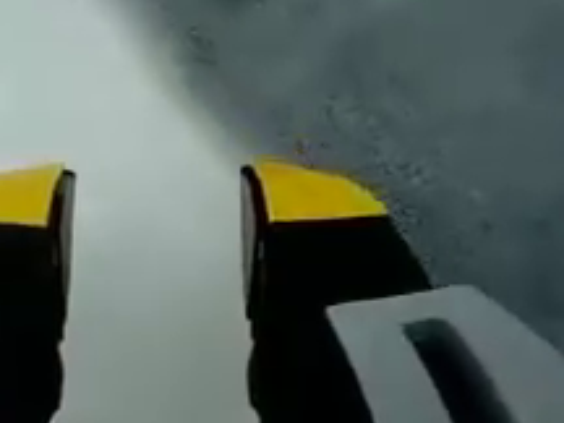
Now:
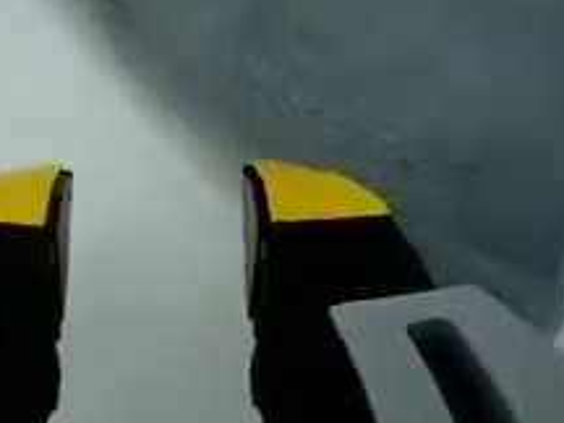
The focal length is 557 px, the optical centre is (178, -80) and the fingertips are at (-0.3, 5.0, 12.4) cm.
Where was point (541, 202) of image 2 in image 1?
out of view
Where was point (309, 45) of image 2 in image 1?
[398, 91]
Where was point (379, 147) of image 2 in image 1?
[466, 207]
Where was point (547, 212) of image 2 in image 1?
out of view
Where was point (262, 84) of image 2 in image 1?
[353, 135]
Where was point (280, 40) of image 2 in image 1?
[371, 85]
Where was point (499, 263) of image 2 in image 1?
[561, 324]
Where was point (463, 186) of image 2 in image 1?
[534, 246]
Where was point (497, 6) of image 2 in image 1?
out of view
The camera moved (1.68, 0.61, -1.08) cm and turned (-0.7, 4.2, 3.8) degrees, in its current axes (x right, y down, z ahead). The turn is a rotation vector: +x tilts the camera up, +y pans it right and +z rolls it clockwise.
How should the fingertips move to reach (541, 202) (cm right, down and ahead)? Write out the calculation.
In image 1: out of view, so can't triangulate
Depth by eye ≈ 13.6 cm
Right of the camera ≈ 11.9 cm
Down from the camera ≈ 9.3 cm
Offset = (right, down, depth) − fingertips = (11.9, 9.3, 13.6) − (-0.3, 5.0, 12.4) = (12.2, 4.3, 1.2) cm
Would the fingertips close on that exact spot? no
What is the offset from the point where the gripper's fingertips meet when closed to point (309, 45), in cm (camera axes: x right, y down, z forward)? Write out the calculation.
In image 1: (398, 91)
Lens distortion: too large to triangulate
Depth by eye ≈ 17.5 cm
Right of the camera ≈ 4.3 cm
Down from the camera ≈ 4.1 cm
Offset = (right, down, depth) − fingertips = (4.3, 4.1, 17.5) − (-0.3, 5.0, 12.4) = (4.6, -0.9, 5.1) cm
Would the fingertips close on that exact spot? no
